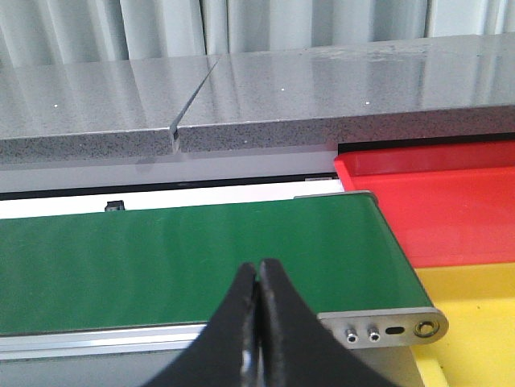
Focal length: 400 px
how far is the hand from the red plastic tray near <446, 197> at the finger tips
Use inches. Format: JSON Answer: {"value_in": 17.5}
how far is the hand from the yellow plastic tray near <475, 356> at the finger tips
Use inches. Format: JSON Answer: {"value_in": 9.9}
